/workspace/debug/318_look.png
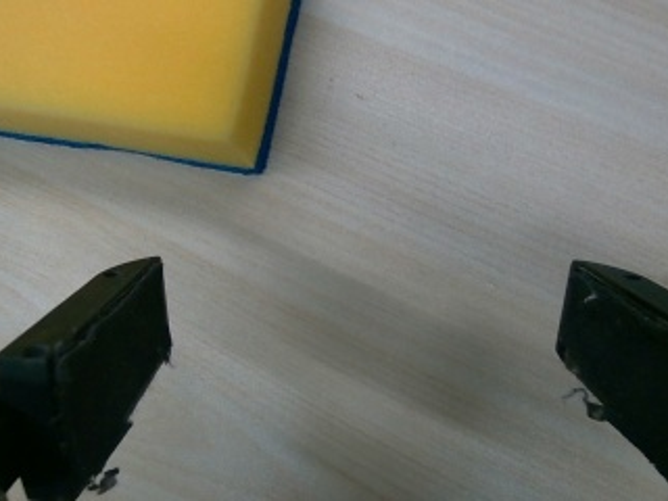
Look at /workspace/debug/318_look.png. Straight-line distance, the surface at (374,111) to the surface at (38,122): 9 cm.
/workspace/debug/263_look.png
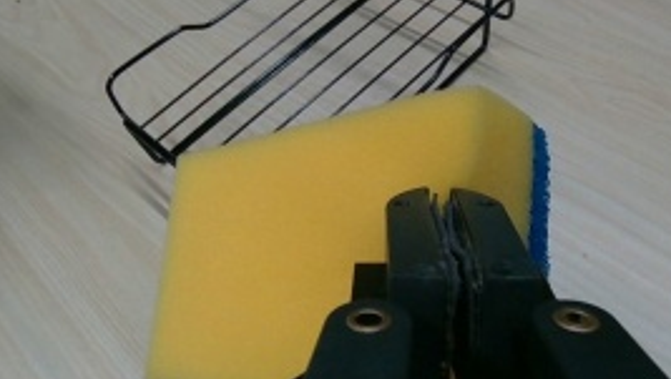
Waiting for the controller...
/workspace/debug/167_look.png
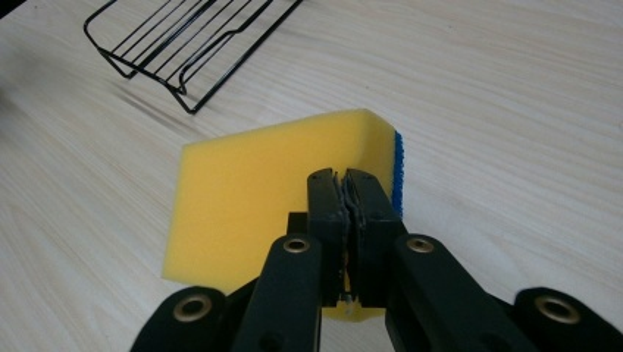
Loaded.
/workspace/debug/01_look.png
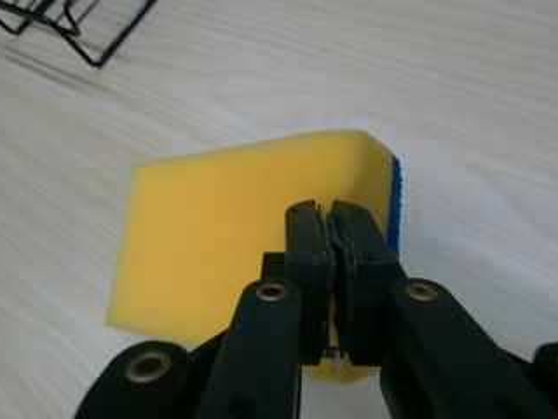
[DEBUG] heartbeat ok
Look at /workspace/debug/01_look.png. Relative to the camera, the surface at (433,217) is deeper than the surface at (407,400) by 12 cm.
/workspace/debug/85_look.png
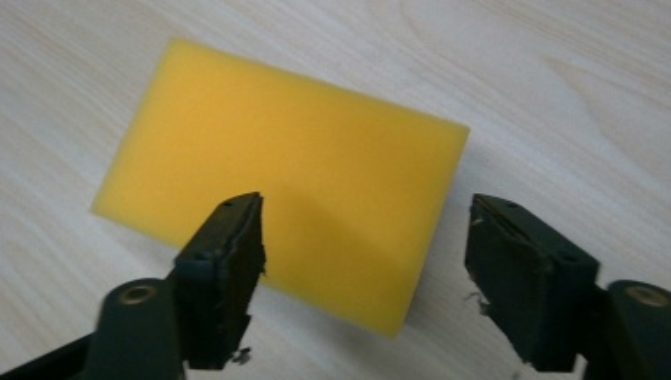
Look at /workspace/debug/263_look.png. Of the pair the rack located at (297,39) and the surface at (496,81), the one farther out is the rack located at (297,39).
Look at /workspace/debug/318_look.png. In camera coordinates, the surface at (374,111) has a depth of 14 cm.
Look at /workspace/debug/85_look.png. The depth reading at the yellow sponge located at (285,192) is 13 cm.
